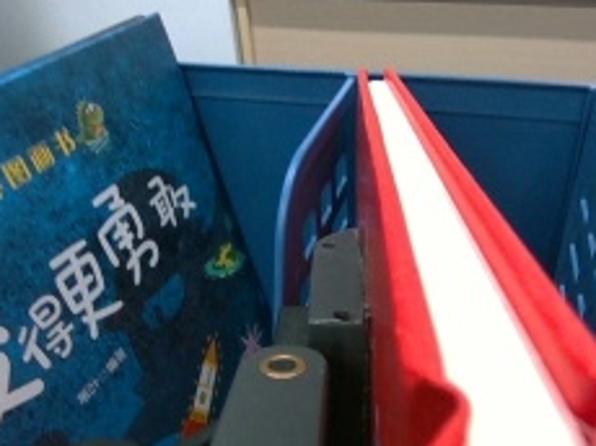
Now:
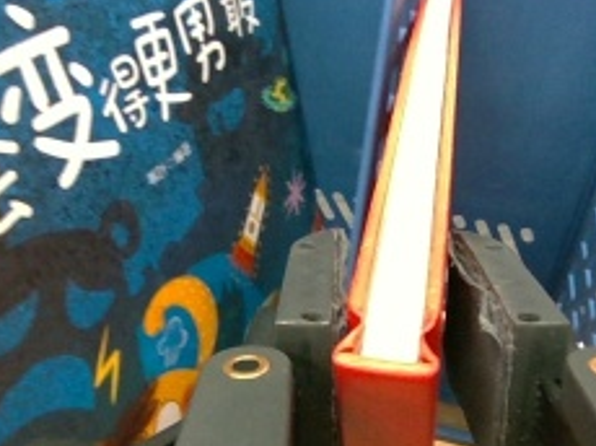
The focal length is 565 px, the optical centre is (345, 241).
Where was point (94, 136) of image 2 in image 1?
[14, 384]
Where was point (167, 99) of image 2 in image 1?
[95, 318]
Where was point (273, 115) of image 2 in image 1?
[219, 282]
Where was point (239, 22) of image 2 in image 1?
[173, 212]
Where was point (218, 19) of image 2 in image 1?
[149, 220]
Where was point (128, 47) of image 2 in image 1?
[47, 288]
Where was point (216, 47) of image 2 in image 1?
[148, 247]
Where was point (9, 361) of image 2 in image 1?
out of view
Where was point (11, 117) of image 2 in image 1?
out of view
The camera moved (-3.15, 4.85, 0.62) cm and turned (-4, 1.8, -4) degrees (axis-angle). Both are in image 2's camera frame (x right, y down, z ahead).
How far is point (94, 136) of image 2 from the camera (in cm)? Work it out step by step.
Match in image 1: (14, 384)
Lens distortion: small
With the camera's turn undone = (14, 384) rotated by (4, -1.8, 4) degrees = (-13, 321)
Shift in y = 321 − 136 = 185 px
Pixels from centre = 321 − 241 = 80 px
Depth = (focal length × move down − pixels from centre × move ahead) ÷ shift = (565 × 4.85 − 80 × 0.62) ÷ 185 = (2740.25 − 49.6) ÷ 185 = 2690.65 ÷ 185 = 14.5 cm
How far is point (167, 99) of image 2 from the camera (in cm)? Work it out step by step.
Match in image 1: (95, 318)
Lens distortion: small
With the camera's turn undone = (95, 318) rotated by (4, -1.8, 4) degrees = (72, 261)
Shift in y = 261 − 99 = 162 px
Pixels from centre = 261 − 241 = 20 px
Depth = (focal length × move down − pixels from centre × move ahead) ÷ shift = (565 × 4.85 − 20 × 0.62) ÷ 162 = (2740.25 − 12.4) ÷ 162 = 2727.85 ÷ 162 = 16.8 cm
